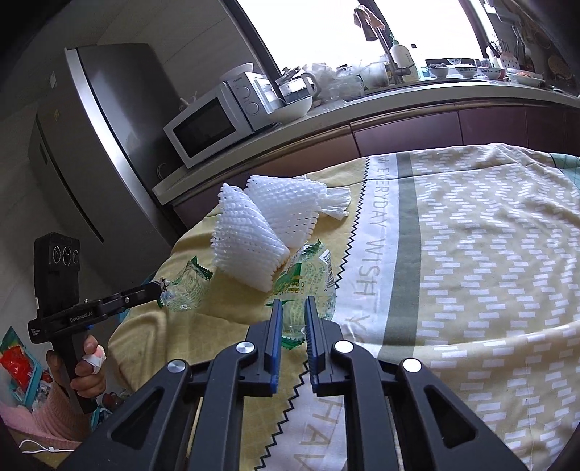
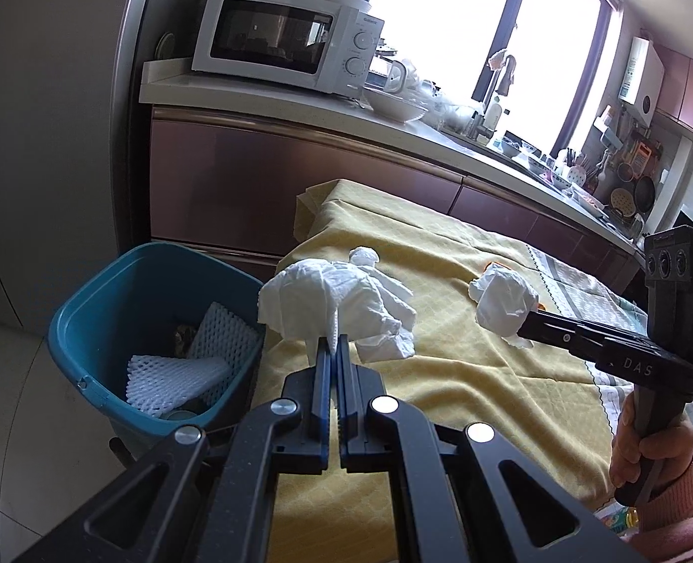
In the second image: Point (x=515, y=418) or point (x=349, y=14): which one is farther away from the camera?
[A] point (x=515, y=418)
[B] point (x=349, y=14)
B
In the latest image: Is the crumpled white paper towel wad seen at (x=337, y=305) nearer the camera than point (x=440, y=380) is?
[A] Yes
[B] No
A
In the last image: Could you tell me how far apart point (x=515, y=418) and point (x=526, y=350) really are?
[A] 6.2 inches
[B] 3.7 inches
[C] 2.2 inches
B
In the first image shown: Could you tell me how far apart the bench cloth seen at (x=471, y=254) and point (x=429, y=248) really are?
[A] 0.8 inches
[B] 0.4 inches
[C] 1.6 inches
C
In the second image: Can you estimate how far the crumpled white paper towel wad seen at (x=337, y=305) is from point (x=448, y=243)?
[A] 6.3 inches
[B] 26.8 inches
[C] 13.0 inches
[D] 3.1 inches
C
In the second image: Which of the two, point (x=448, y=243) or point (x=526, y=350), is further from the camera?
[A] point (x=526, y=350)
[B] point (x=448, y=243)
B
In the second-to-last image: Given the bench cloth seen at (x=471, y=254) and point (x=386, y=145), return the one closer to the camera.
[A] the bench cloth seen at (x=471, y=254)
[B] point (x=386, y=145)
A
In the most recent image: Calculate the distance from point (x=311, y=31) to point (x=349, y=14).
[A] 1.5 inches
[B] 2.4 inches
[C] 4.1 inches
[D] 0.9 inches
C
